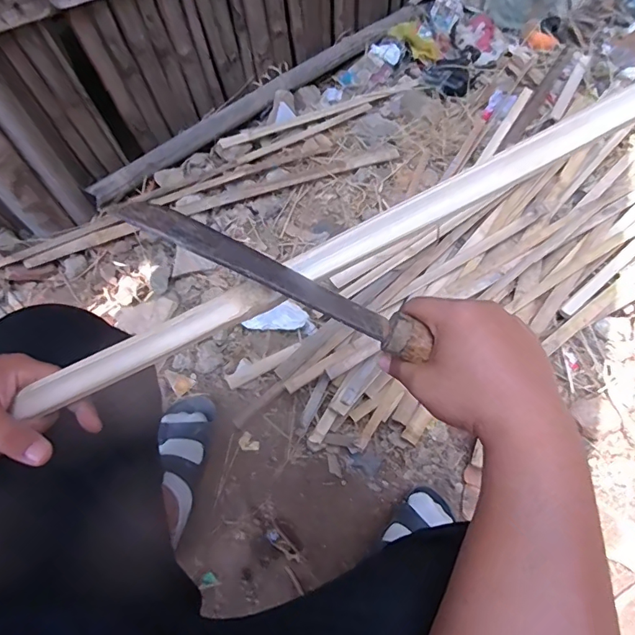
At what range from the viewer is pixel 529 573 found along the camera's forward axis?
0.243 metres

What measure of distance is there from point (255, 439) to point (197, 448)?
3.93 inches

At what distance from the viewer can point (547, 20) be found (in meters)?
1.167

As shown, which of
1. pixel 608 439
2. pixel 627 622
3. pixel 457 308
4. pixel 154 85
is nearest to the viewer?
pixel 457 308

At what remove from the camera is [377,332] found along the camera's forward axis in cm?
34.1

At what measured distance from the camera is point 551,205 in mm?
903

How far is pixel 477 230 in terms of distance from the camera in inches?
35.55

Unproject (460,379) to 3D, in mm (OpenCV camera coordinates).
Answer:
(92, 41, 300)

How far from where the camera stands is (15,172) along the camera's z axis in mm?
807

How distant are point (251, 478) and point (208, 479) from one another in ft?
0.233

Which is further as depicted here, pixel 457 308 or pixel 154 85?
pixel 154 85

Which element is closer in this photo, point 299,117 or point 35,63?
point 35,63

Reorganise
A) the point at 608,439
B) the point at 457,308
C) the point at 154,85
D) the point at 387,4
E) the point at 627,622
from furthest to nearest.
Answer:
the point at 387,4
the point at 154,85
the point at 608,439
the point at 627,622
the point at 457,308

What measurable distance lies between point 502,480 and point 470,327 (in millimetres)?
98

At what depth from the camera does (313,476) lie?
795 millimetres

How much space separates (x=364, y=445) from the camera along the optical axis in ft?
2.497

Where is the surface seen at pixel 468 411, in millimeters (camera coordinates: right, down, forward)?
(96, 61, 295)

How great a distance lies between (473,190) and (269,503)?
609mm

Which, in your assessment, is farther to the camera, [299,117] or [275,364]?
[299,117]

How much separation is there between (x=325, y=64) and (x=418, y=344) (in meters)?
1.018

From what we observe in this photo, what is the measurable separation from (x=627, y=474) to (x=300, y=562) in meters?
0.540

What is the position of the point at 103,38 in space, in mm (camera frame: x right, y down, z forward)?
(-360, -469, 813)

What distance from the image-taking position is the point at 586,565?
0.249 m
